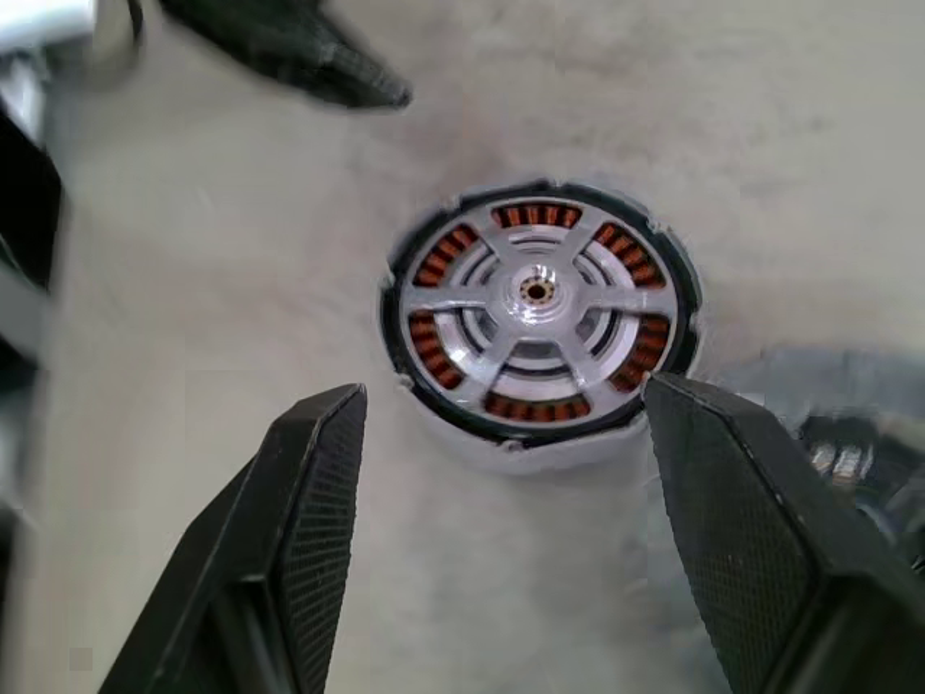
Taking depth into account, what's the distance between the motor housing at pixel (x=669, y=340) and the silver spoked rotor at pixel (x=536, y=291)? about 4.2 cm
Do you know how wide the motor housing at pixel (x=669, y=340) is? about 9.5 cm
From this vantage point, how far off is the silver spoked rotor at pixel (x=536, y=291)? about 17.7 cm
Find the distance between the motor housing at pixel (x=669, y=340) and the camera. about 16.2 cm
